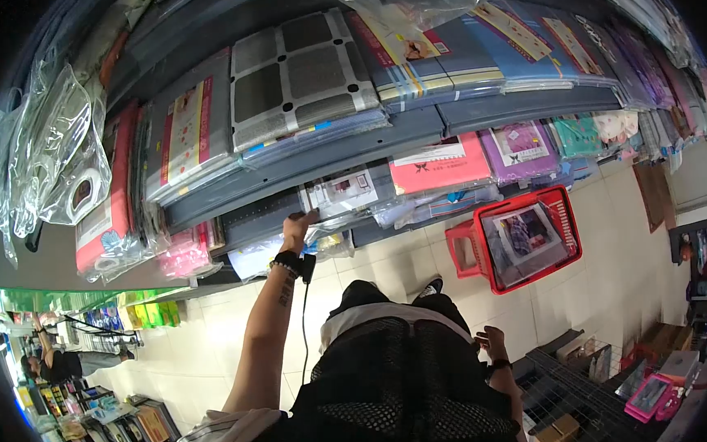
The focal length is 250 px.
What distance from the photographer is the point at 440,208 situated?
132.5 centimetres

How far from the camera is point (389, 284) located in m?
1.46

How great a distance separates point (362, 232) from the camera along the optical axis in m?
1.47

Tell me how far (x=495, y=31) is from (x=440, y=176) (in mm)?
409

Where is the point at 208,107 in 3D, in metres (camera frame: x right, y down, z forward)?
(-0.268, -0.211, 0.373)

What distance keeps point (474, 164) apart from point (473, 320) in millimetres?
1210

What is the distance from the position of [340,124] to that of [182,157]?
11.54 inches

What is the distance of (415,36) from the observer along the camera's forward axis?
1.217ft

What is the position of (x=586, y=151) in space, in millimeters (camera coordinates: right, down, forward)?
(845, -264, 587)

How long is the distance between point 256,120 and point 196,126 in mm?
140

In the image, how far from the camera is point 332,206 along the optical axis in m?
0.71

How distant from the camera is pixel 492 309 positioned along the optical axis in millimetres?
1387

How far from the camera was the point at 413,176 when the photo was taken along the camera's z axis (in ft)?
2.10

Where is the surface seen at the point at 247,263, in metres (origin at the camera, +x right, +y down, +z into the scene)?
(-0.498, 0.193, 1.088)

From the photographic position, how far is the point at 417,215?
131.3 centimetres

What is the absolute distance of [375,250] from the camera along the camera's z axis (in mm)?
1490

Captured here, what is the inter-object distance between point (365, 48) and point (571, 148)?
2.566ft

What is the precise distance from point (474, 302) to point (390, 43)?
1.50 metres
